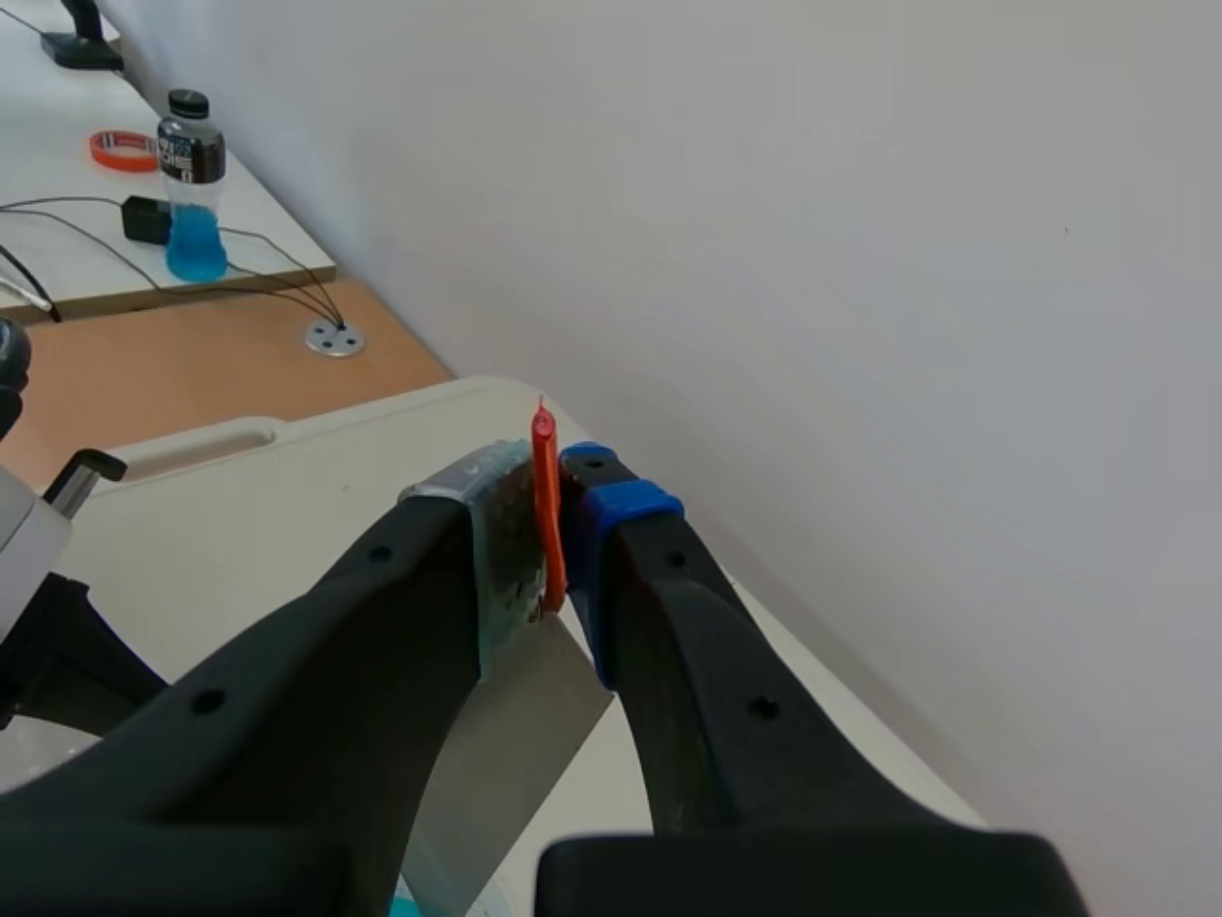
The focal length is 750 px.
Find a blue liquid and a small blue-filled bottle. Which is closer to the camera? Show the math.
Blue liquid: pixel (197, 253), depth ≈ 92.2 cm
Small blue-filled bottle: pixel (188, 138), depth ≈ 81.2 cm
Comparison: 81.2 < 92.2
Closer: small blue-filled bottle
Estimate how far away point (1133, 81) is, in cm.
42.7
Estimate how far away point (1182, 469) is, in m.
0.465
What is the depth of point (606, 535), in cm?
10.1
